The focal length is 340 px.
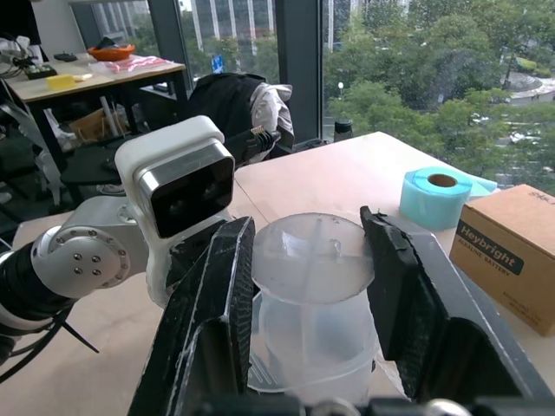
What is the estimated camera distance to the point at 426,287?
0.065m

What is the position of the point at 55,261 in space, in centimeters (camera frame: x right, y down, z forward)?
(-14.6, 3.5, 22.7)

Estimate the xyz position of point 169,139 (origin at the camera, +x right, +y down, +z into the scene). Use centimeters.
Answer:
(-4.3, -2.9, 14.3)

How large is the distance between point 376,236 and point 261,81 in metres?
1.094

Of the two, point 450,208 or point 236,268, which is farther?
point 450,208

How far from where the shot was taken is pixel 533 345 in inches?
12.26

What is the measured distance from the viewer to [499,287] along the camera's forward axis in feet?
1.175

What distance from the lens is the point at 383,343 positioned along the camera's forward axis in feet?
0.266

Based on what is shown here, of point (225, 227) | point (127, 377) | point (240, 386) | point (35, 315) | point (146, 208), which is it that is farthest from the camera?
point (127, 377)

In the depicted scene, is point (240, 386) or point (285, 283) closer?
point (240, 386)

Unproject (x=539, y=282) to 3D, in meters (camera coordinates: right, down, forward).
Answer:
(0.244, 0.068, 0.314)

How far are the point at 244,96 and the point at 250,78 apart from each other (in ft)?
0.297

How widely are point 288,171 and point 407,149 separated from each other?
249 millimetres

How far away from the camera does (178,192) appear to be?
144 millimetres

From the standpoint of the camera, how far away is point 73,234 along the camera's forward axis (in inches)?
8.98

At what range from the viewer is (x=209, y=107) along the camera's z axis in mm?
1134

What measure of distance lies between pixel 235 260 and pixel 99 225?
7.46 inches

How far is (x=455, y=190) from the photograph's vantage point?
0.454 meters

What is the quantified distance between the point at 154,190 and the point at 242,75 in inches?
43.03

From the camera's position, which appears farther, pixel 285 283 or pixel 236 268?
pixel 285 283

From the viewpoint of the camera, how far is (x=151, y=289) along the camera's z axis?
0.574 ft

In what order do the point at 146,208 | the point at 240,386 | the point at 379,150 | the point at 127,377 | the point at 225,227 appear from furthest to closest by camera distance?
the point at 379,150, the point at 127,377, the point at 146,208, the point at 225,227, the point at 240,386

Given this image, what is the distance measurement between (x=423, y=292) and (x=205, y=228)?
0.127m
